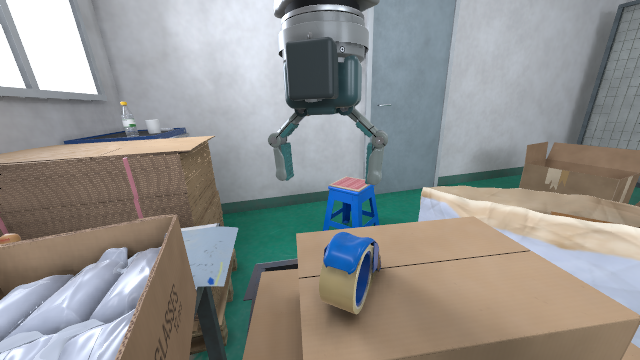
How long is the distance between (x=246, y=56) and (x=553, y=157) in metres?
3.212

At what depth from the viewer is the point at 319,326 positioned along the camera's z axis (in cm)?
30.8

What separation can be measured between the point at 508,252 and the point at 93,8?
2.795m

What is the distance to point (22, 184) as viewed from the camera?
75.7 centimetres

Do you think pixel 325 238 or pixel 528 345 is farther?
pixel 325 238

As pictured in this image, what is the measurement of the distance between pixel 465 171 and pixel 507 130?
752 millimetres

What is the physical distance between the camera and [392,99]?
2463 millimetres

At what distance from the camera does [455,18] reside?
7.744 ft

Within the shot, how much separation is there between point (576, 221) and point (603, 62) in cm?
369.1

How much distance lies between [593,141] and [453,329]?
4366mm

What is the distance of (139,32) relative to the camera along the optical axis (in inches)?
71.63

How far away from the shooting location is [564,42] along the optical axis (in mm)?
2824

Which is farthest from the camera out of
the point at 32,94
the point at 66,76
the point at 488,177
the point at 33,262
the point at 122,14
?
the point at 488,177

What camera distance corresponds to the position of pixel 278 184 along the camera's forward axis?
8.062 ft

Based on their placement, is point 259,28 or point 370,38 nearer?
point 259,28

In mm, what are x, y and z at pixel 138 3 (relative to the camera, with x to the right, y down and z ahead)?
(-1393, -1354, 1769)

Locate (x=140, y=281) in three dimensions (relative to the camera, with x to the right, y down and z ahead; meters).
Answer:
(-0.222, 0.125, 0.285)

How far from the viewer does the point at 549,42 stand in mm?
2771

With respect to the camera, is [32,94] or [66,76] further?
[66,76]

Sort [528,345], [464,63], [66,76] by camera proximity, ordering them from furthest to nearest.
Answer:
[464,63]
[66,76]
[528,345]

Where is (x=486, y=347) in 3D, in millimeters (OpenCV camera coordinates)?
(204, 205, 282)

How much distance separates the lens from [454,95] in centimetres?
266.5

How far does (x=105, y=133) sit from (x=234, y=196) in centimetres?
110.2
